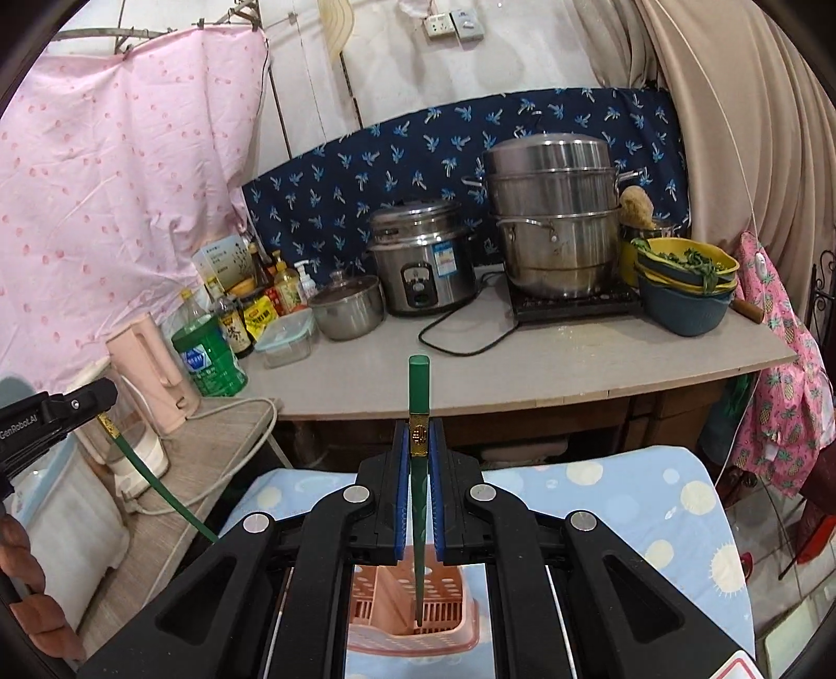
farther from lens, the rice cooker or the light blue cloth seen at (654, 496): rice cooker
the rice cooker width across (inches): 8.8
